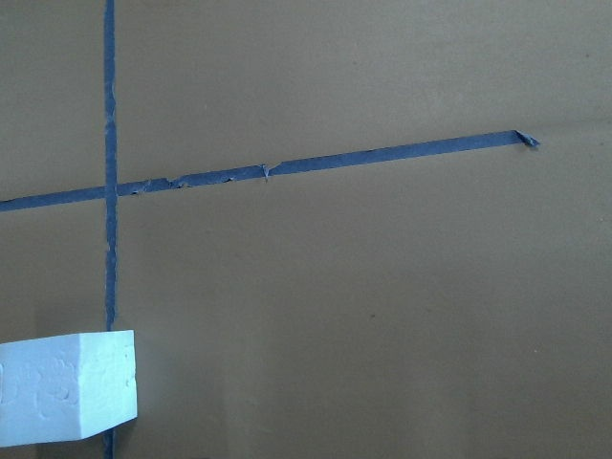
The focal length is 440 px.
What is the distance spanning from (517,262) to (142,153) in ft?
0.94

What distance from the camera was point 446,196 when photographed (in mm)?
307

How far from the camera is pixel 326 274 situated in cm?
31.2

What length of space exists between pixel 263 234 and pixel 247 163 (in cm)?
5.7

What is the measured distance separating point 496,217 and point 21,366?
1.048 feet

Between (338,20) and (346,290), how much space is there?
0.21 meters

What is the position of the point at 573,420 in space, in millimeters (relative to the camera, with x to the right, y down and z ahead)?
(165, 119, 272)

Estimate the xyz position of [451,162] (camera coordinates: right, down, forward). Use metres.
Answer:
(0.102, -0.046, 0.311)

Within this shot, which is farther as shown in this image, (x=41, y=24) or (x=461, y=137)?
(x=41, y=24)

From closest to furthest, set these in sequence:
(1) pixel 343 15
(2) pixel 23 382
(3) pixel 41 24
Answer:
(2) pixel 23 382
(1) pixel 343 15
(3) pixel 41 24

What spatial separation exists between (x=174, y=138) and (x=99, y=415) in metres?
0.20

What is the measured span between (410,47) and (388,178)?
0.10m

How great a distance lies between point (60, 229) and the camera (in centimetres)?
35.2

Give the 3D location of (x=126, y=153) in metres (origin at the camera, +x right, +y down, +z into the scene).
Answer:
(-0.144, -0.060, 0.353)

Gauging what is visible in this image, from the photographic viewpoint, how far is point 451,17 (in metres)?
0.33

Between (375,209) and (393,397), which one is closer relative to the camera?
(393,397)

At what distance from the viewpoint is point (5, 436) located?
0.864ft

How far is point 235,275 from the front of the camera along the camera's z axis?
323 millimetres

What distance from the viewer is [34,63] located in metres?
0.38

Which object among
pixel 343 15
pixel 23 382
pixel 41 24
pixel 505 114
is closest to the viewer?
pixel 23 382

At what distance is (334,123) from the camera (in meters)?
0.33

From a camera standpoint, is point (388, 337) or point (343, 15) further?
point (343, 15)

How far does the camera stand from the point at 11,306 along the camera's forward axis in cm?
34.7
